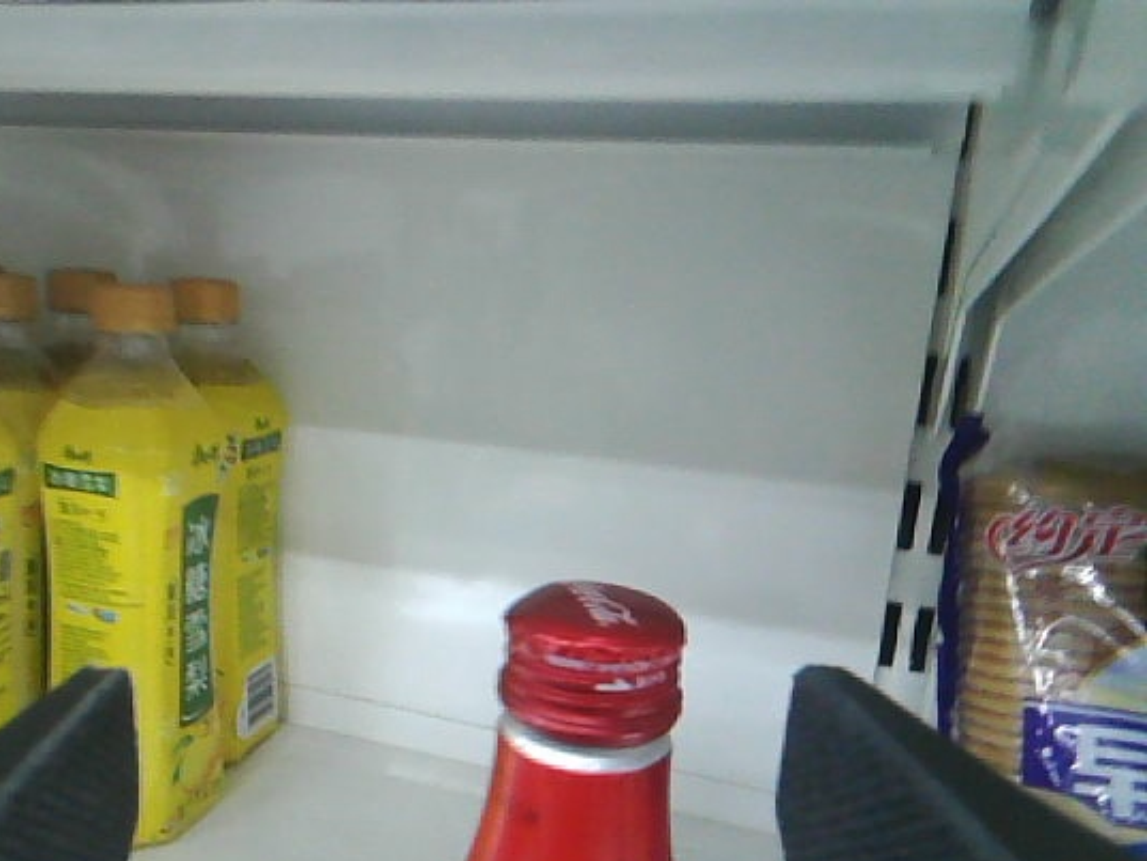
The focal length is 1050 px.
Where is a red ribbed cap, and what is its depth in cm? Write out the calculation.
Pixel: (594, 650)
Edges: (508, 657), (679, 669)
Apparent size = sqrt((679 - 508)^2 + (669 - 657)^2) = 171 px
True size: about 2.5 cm
Distance from the camera = focal length * true size / apparent size = 1050 * 2.5 / 171 = 15.4 cm
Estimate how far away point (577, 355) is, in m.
0.447
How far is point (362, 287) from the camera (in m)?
0.475
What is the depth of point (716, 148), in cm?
41.1
